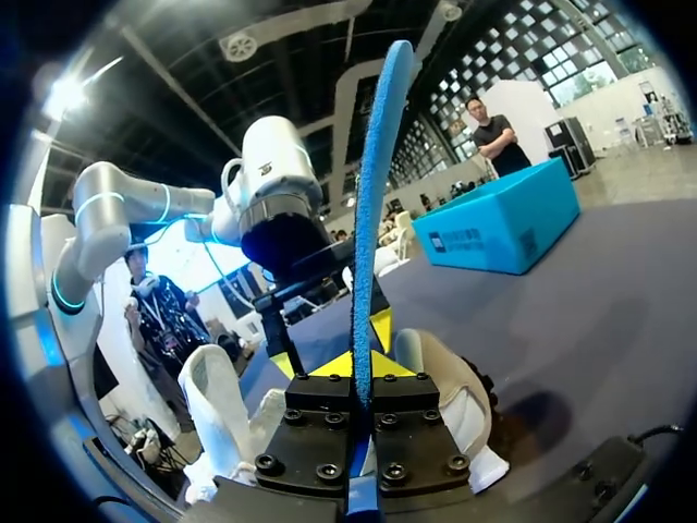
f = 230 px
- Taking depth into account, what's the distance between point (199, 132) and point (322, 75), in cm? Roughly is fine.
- Somewhere around 319 cm.
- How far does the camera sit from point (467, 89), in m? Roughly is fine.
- About 4.21 m.
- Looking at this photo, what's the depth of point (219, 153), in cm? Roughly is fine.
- Approximately 452 cm.
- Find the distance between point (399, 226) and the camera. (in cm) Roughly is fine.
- 295 cm, roughly.
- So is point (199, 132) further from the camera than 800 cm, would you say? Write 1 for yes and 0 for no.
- 0
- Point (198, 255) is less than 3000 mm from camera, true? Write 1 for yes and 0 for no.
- 1
